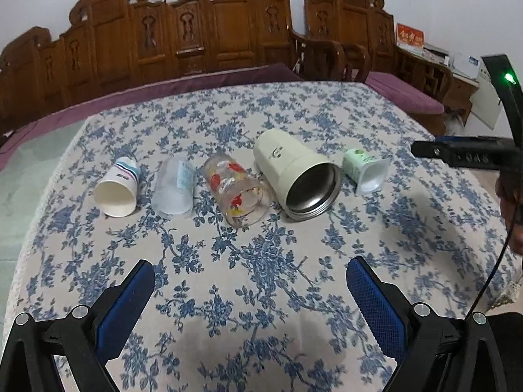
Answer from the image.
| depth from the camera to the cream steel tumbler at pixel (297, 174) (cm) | 27.4 |
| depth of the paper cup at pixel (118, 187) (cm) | 30.7 |
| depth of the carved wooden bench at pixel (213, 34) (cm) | 110.5 |
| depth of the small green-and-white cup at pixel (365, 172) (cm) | 35.3 |
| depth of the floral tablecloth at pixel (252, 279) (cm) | 26.6 |
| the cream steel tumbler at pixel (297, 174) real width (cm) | 7.8 |
